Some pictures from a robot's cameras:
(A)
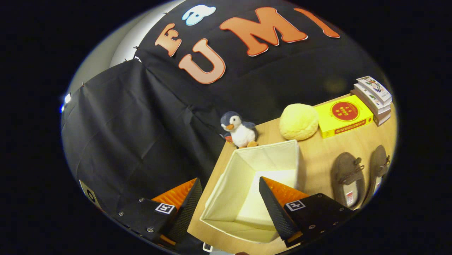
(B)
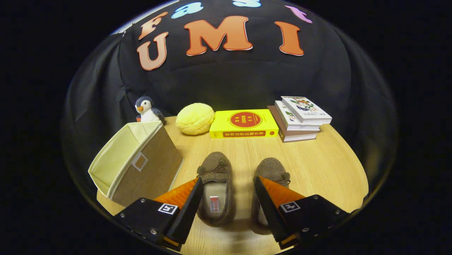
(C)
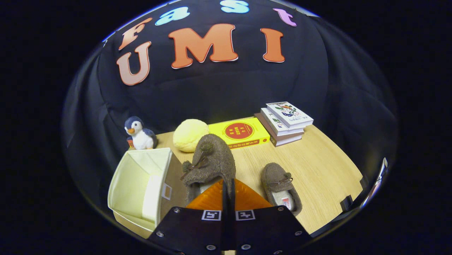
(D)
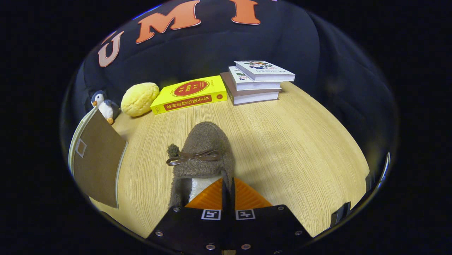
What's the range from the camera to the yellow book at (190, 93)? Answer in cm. 34.3
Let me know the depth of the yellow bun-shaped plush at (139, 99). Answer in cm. 29.4
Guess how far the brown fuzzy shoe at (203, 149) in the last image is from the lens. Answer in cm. 15.2
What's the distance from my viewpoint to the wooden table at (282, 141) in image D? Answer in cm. 23.3
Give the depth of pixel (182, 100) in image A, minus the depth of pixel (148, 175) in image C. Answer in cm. 52.8
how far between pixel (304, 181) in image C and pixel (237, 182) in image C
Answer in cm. 32.0
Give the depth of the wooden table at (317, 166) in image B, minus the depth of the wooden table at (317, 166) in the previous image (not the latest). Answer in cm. -6.4
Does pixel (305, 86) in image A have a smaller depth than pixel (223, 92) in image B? Yes
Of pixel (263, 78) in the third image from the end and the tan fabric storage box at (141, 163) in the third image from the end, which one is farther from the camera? pixel (263, 78) in the third image from the end
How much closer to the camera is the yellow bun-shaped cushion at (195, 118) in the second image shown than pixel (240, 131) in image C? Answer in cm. 8.9
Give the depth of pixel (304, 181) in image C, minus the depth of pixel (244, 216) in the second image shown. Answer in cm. 10.8
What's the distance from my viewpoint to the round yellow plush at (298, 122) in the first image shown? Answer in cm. 34.3
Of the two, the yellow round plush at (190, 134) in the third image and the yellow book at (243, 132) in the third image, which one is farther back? yellow book
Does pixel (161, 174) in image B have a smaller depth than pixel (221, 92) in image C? Yes
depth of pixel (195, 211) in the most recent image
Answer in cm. 6.3
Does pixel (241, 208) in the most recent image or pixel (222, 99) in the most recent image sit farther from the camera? pixel (222, 99) in the most recent image
